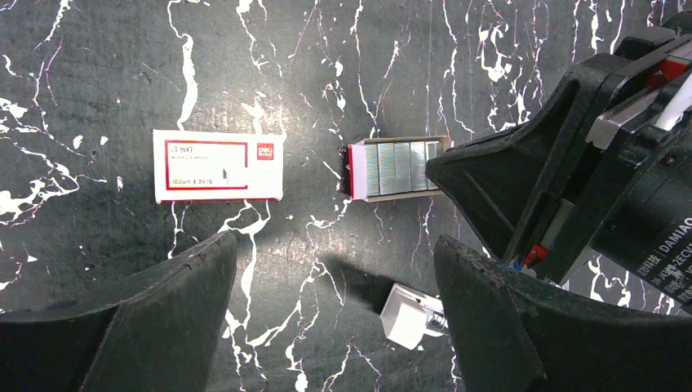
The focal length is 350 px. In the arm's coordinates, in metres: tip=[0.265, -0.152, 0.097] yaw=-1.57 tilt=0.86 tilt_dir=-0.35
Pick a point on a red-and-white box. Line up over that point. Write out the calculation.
Red-and-white box: pixel (212, 165)
Spot straight below the gripper: (286, 216)
Error right in the image ~ -0.045 m
Error up in the image ~ 0.032 m
Image right, in the arm's axes = (cos(yaw), sin(yaw)) = (cos(-1.57), sin(-1.57)) = (0.001, -1.000)
Image up, in the arm's axes = (-sin(yaw), cos(yaw)) = (1.000, 0.001)
Move = error right * image right + error up * image up = -0.045 * (0.001, -1.000) + 0.032 * (1.000, 0.001) = (0.032, 0.045) m
Goal = tip + move = (0.265, -0.152) + (0.032, 0.045) = (0.297, -0.107) m
Distance to move = sqrt(0.032**2 + 0.045**2) = 0.055 m
Lined up already (within 0.02 m)? 0.055 >= 0.02, so no
